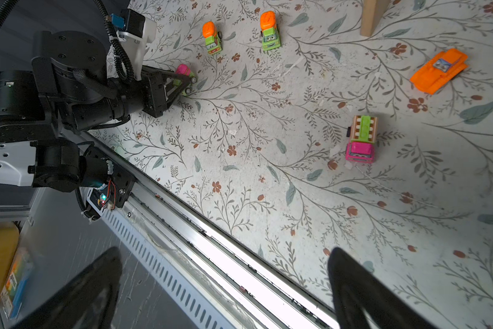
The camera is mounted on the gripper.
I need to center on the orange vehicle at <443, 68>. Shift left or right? right
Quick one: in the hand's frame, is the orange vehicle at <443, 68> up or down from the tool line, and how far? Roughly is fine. up by 5 centimeters
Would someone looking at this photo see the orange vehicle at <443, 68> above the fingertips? yes
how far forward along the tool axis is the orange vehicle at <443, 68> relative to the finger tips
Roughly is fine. 17 centimeters
